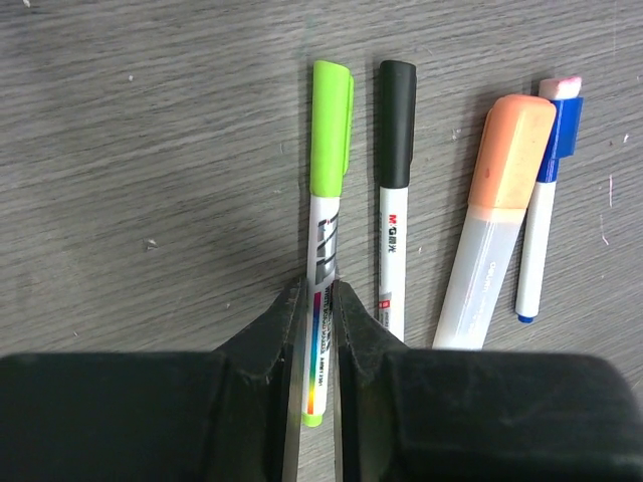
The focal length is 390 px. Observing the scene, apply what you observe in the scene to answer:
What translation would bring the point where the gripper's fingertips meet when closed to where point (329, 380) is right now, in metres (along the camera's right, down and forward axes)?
(0.005, 0.042, 0.019)

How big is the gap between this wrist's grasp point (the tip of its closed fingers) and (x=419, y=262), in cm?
4.7

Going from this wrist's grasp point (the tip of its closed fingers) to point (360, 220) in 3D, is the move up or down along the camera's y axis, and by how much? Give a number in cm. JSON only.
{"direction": "up", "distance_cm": 2.5}

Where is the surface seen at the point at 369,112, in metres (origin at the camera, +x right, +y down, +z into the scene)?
(0.016, -0.045, 0.136)

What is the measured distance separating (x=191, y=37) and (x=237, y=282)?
0.079 m

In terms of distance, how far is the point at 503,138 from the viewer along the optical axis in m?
0.139

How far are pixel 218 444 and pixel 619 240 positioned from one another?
234 millimetres

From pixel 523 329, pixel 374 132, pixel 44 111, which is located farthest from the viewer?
pixel 523 329

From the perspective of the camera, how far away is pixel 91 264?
12.4 centimetres

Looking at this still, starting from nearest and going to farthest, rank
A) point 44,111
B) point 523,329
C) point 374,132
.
point 44,111 → point 374,132 → point 523,329

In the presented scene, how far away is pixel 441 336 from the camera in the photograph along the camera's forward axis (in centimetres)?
17.3

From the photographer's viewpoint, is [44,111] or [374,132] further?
[374,132]

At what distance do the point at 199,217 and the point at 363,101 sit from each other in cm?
6.7

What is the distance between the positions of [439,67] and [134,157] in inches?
4.19

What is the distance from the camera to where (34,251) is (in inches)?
4.62

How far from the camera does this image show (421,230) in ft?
0.524

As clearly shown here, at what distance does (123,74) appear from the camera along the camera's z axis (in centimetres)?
10.9

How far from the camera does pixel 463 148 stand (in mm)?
153

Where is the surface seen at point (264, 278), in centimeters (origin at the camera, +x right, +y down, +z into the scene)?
(-2.1, 1.3, 14.5)

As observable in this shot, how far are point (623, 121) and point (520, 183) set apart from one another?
0.248 ft

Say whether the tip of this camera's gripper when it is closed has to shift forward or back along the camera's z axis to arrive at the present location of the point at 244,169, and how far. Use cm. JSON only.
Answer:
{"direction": "back", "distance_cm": 2.1}

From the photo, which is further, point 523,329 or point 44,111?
point 523,329

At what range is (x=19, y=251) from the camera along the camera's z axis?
11.6 centimetres

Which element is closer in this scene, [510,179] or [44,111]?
[44,111]

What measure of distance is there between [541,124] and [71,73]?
14.9 centimetres

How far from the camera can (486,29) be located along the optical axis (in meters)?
0.139

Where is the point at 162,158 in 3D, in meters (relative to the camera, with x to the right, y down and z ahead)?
(-0.049, -0.026, 0.120)
